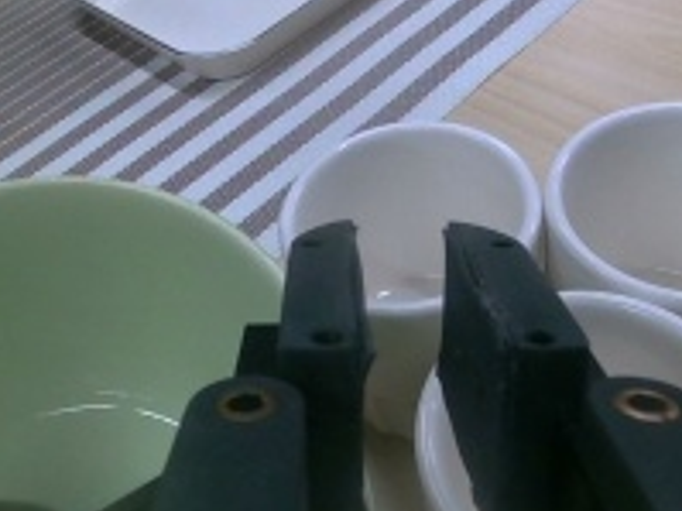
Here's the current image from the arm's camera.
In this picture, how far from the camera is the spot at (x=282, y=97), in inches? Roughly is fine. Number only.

13

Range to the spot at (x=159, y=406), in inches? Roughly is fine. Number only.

7

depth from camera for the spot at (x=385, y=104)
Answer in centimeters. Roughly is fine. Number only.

31

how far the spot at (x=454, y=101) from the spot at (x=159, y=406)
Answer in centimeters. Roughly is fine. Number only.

18

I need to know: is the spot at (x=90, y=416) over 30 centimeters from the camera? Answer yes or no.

no

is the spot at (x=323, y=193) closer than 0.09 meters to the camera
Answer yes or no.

no

